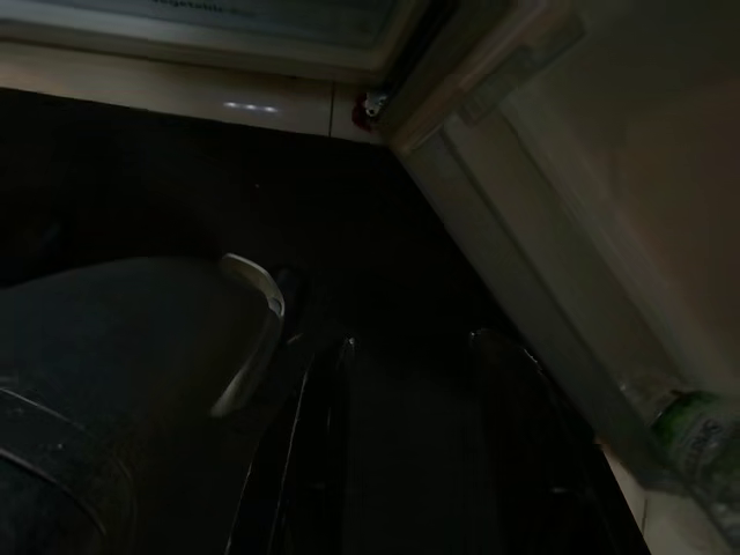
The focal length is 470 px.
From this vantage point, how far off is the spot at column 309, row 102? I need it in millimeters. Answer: 673 mm
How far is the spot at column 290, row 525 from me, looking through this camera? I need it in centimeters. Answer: 6.4 cm
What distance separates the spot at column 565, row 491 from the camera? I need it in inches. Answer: 2.6 in
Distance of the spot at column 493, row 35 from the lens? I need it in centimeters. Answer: 29.1 cm
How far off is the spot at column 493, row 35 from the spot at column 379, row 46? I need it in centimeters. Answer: 33.0 cm
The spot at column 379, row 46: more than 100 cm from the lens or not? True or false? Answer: False
